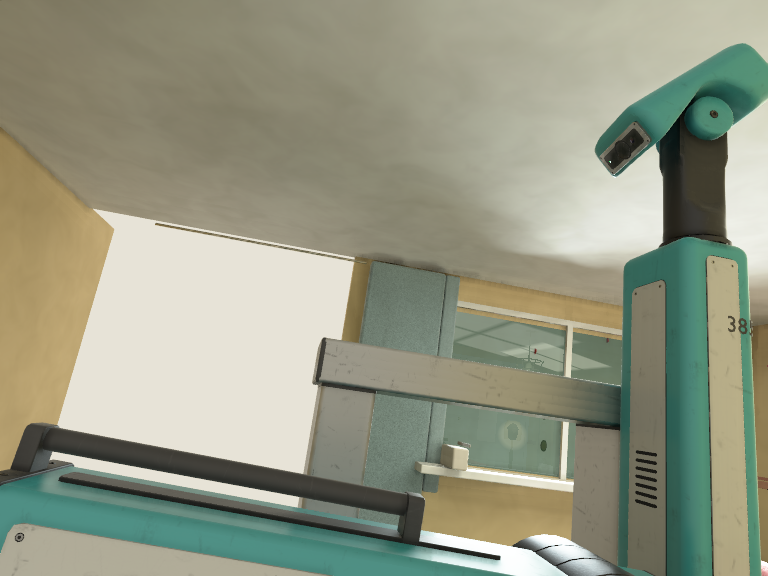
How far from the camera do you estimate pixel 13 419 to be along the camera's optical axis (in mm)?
3953

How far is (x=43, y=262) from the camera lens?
156.65 inches

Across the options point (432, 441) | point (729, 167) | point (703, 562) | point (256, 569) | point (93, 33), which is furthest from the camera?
point (432, 441)

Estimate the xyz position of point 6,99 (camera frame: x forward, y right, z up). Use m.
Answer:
(2.852, -2.203, 1.100)

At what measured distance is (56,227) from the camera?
4078mm

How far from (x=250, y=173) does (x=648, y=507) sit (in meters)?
3.27

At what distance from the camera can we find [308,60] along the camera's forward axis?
2159 millimetres

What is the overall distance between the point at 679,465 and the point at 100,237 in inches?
215.78

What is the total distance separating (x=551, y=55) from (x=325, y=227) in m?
2.57

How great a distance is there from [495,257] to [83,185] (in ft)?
11.55

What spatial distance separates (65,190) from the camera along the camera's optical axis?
4114 mm

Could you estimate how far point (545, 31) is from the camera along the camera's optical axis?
1.82 meters

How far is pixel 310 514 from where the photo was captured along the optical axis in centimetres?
34.1

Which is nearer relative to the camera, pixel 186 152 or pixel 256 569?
pixel 256 569

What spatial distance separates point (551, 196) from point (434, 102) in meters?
1.15

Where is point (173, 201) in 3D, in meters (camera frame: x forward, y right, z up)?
(4.092, -1.763, 0.724)

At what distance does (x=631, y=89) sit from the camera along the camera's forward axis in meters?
2.05

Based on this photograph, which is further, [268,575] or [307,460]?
[307,460]

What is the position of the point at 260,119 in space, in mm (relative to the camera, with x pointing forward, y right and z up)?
(2679, -677, 924)

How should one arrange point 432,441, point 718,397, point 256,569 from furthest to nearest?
point 432,441
point 718,397
point 256,569

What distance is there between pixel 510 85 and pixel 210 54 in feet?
4.43

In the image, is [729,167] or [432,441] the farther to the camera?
[432,441]

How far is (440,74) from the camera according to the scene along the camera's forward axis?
6.978 ft
